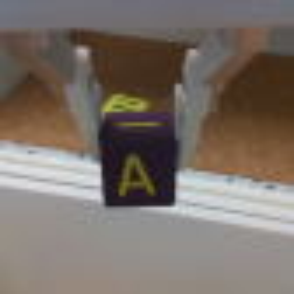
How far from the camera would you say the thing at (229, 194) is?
roughly 30.7 centimeters
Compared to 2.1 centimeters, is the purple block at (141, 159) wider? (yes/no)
yes
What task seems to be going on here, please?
Picking up or moving a lettered block
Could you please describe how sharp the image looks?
Somewhat blurry and low-resolution
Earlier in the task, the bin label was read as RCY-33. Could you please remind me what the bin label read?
RCY-33
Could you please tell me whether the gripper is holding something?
Yes, the gripper is holding something between its fingers.
